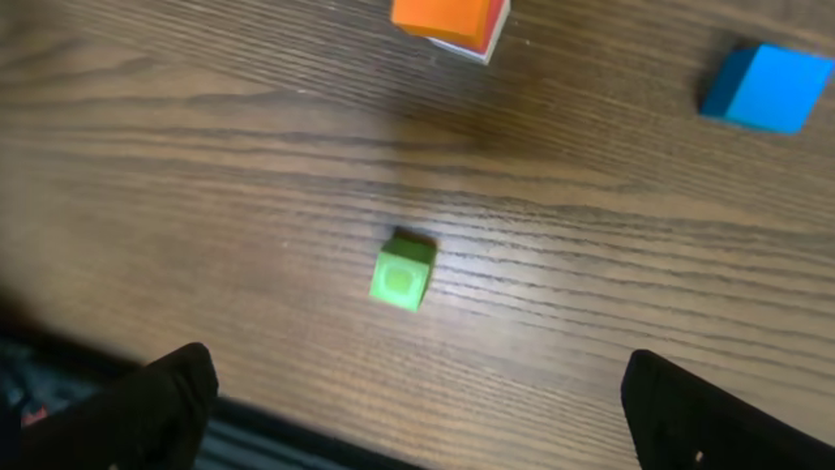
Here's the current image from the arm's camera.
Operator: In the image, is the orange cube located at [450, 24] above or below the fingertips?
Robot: The orange cube located at [450, 24] appears above the fingertips in the image.
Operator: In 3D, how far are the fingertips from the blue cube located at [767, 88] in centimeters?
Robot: 16.4 cm, roughly.
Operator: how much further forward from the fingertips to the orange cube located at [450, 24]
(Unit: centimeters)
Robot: 6.7 cm forward.
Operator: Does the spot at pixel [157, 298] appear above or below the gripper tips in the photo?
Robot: In the photo, the spot at pixel [157, 298] is above the gripper tips.
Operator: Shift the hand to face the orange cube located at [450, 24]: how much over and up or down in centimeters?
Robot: 0.9 cm to the right and 7.0 cm up, roughly.
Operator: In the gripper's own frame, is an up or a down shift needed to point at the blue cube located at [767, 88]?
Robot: In the gripper's own frame, the vertical direction toward the blue cube located at [767, 88] is up.
